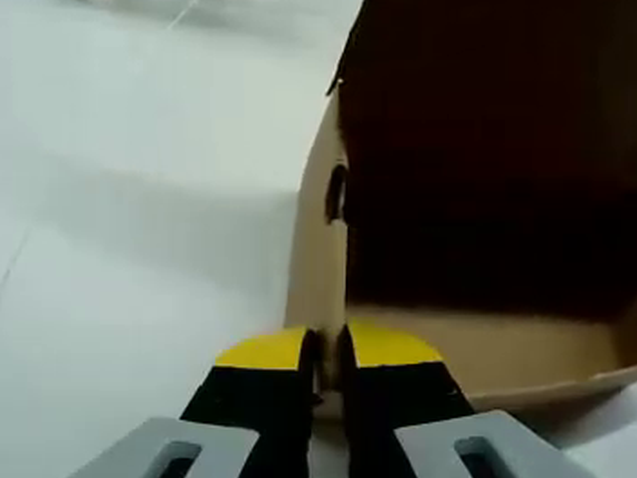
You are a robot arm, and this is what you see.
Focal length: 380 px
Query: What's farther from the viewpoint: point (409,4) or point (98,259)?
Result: point (98,259)
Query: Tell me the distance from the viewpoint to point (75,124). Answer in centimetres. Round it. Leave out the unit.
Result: 24
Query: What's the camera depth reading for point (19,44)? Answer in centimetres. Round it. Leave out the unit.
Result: 26
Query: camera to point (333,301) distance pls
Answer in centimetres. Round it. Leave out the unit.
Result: 12
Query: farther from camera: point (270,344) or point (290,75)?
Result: point (290,75)
